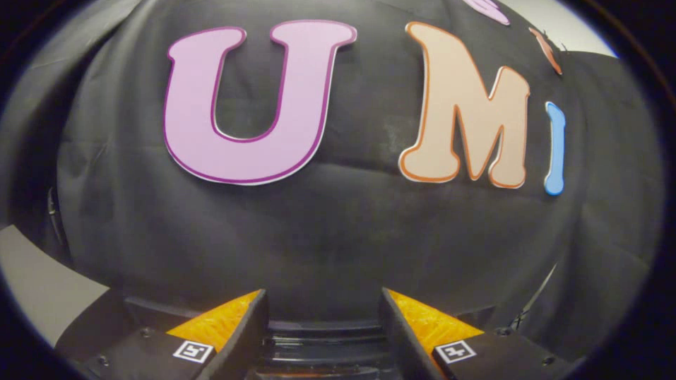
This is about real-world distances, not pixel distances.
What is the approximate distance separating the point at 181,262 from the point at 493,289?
2.216 ft

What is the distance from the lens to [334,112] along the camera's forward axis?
0.290m

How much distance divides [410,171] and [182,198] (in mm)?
354

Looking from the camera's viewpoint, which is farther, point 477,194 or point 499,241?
point 499,241

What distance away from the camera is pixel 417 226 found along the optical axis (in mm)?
344

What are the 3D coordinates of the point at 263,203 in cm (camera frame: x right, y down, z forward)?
(-10.8, 2.2, 32.5)

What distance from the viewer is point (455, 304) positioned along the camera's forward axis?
0.398m

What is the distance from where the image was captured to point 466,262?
14.80 inches

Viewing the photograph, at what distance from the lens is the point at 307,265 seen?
34.8cm

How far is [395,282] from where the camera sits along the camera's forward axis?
36.4cm

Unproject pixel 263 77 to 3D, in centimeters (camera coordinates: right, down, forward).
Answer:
(-10.4, -18.6, 28.1)

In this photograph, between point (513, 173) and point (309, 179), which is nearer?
point (309, 179)

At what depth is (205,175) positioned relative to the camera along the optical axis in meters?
0.311

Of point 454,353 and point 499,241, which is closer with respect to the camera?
point 454,353

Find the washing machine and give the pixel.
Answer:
[326, 364]

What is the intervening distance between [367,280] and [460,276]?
19.5 centimetres

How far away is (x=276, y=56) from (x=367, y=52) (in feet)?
0.420

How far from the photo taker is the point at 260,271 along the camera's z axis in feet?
1.137
